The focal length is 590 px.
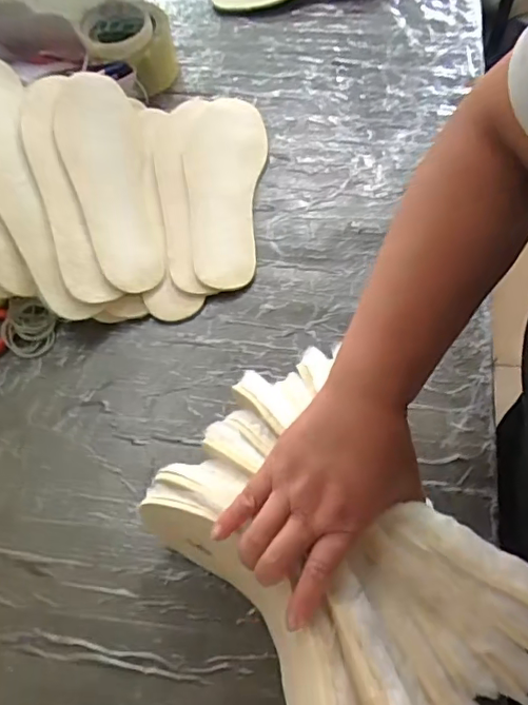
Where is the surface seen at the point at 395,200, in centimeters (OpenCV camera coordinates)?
(14.4, -16.6, 64.3)

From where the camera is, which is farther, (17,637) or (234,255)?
(234,255)

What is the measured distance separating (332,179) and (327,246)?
93 millimetres

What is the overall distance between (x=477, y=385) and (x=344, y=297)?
0.152 m

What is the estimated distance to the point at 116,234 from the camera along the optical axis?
58.7 cm

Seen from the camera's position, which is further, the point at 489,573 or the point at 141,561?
the point at 141,561

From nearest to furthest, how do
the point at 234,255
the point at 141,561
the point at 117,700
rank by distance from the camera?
the point at 117,700, the point at 141,561, the point at 234,255

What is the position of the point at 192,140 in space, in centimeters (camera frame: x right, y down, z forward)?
(-8.5, -25.0, 69.6)

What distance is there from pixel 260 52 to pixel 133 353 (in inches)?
17.26

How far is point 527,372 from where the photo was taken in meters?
0.301

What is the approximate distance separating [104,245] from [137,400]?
158mm

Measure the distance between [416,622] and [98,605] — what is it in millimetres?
251

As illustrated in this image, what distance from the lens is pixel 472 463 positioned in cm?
50.3

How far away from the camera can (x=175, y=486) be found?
1.430ft

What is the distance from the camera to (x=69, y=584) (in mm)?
485

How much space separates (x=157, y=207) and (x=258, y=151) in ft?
0.503

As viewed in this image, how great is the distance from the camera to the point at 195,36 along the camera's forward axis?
0.783 metres

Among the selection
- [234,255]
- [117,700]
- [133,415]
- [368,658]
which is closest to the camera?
[368,658]

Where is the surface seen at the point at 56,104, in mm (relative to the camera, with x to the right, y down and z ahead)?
(-216, -257, 613)

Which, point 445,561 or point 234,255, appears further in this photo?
point 234,255

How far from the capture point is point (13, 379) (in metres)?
0.580

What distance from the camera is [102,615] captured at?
0.472m

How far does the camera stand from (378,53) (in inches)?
29.67
